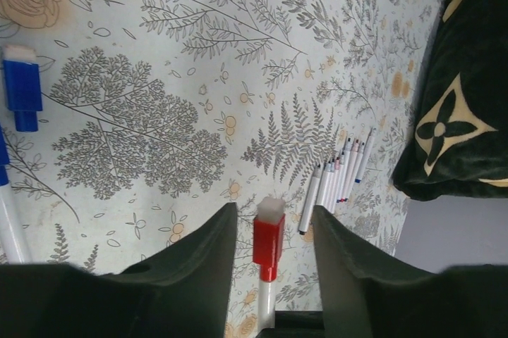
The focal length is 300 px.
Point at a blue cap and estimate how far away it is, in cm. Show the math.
Pixel: (20, 72)
Edges: (20, 61), (27, 131)
Apparent span = sqrt((27 - 20)**2 + (131 - 61)**2) = 70 px
Actual span ~ 3.3 cm
Depth = focal length * actual span / apparent span = 300 * 3.3 / 70 = 14.1 cm
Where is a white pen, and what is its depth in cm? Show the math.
Pixel: (315, 179)
Edges: (301, 233), (319, 165)
Apparent span = sqrt((319 - 301)**2 + (233 - 165)**2) = 70 px
Actual span ~ 8.6 cm
Depth = focal length * actual span / apparent span = 300 * 8.6 / 70 = 36.9 cm
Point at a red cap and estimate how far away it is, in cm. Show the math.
Pixel: (267, 246)
Edges: (253, 247), (282, 248)
Apparent span = sqrt((282 - 253)**2 + (248 - 247)**2) = 29 px
Actual span ~ 1.4 cm
Depth = focal length * actual span / apparent span = 300 * 1.4 / 29 = 14.5 cm
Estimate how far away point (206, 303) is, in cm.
7.7
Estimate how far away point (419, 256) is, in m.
0.705
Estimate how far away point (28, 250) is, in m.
0.166
